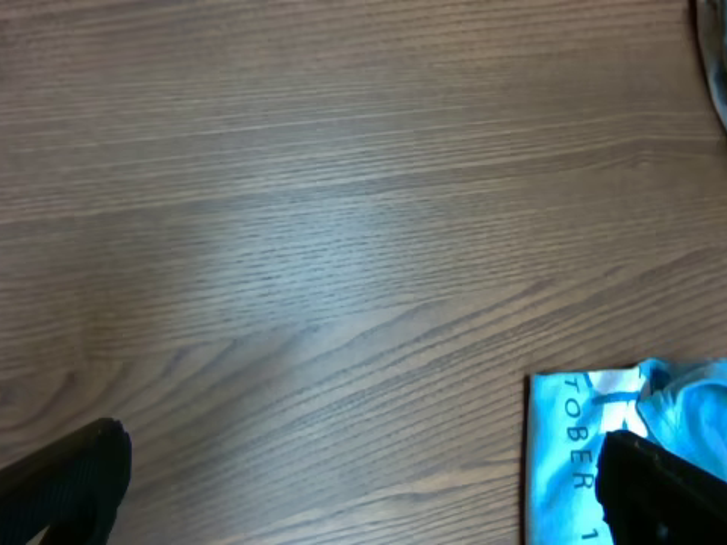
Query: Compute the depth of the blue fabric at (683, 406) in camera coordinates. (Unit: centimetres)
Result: 35.0 cm
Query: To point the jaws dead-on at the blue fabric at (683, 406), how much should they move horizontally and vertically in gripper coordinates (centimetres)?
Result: Right: 22.8 cm, down: 16.7 cm
